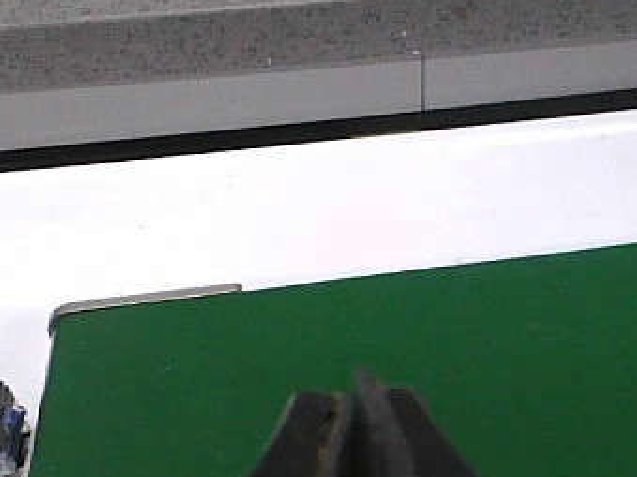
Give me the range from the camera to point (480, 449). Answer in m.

0.32m

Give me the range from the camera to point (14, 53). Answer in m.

0.51m

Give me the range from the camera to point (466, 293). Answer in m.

0.37m

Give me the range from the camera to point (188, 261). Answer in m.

0.49m

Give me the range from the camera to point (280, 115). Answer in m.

0.56m

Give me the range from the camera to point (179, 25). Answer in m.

0.50m

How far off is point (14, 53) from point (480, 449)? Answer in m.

0.34m

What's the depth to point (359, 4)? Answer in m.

0.50m

